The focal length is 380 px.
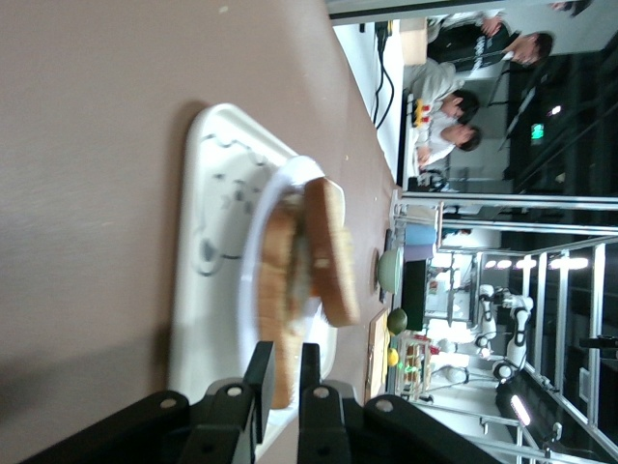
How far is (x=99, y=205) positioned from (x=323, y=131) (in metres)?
0.364

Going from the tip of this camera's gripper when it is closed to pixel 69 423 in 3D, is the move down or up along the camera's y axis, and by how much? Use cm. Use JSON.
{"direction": "down", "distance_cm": 1.8}

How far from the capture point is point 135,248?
0.628ft

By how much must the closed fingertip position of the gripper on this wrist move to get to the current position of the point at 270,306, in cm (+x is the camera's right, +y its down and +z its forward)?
(-1.6, -1.7, 7.7)

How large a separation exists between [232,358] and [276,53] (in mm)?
268

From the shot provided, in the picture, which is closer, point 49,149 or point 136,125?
point 49,149

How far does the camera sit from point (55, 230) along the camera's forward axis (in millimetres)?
149

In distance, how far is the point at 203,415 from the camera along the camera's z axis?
0.112m

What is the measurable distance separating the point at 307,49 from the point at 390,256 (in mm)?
751

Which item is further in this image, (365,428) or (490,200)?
(490,200)

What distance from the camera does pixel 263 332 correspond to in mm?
240

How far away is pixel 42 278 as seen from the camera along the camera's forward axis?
14.5cm

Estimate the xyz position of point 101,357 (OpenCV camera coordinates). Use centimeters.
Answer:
(-9.9, 5.7, 17.4)

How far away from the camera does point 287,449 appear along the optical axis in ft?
1.387

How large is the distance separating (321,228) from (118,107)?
0.137 metres

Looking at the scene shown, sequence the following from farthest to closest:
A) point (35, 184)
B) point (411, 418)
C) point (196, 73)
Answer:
point (196, 73)
point (35, 184)
point (411, 418)

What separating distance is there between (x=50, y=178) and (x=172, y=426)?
107mm

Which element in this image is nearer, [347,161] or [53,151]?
[53,151]

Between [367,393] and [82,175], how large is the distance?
3.220ft

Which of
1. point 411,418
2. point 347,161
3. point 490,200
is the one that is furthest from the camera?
point 490,200

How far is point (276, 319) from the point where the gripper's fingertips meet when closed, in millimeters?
78

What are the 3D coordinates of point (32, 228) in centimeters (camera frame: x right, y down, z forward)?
(-10.6, -0.3, 14.1)

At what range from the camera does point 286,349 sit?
0.242m

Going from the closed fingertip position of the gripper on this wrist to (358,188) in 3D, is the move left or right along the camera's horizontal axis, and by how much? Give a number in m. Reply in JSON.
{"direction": "right", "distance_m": 0.104}

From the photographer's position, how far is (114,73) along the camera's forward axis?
6.79 inches

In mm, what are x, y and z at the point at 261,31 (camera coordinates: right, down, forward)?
(-42, -171, 310)

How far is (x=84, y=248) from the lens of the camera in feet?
0.533
